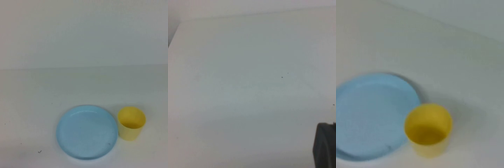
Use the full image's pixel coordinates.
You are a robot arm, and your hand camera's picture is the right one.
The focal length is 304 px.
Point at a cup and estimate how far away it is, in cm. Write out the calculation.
Location: (429, 129)
Edge pixels: (420, 155), (434, 103)
Size in pixels = √((434 − 420)² + (155 − 103)²) = 54 px
True size ≈ 8.9 cm
Distance from the camera = focal length × true size ÷ size in pixels = 304 × 8.9 ÷ 54 = 50.1 cm
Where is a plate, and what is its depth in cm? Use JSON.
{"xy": [366, 116], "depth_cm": 57.0}
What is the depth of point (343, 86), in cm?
60.5
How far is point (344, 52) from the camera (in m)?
0.673
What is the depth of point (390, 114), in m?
0.575
